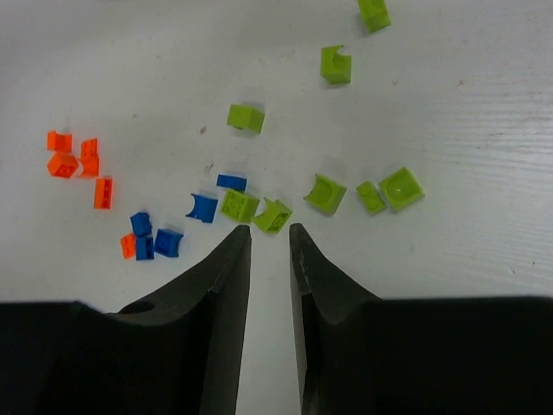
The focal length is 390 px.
If the orange brick located at (x=62, y=165) were turned to face away from the blue lego located at (x=204, y=211), which way would it face in the image, right or left?
Answer: Left.
After trading the spots of the orange brick located at (x=62, y=165) and the blue lego located at (x=204, y=211), which way would the blue lego located at (x=204, y=211) have moved in the picture, right or left?
Answer: Left.
